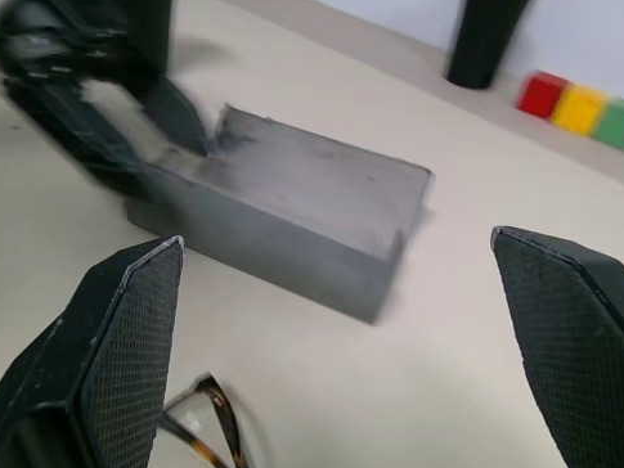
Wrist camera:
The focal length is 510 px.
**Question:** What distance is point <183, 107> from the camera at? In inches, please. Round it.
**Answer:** 11 in.

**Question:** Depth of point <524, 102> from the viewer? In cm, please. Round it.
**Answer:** 58 cm.

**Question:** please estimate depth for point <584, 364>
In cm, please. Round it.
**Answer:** 7 cm.

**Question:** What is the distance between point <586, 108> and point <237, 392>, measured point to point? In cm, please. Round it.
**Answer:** 51 cm.

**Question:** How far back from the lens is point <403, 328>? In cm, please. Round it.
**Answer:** 26 cm.

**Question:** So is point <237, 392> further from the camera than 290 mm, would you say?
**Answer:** Nope.

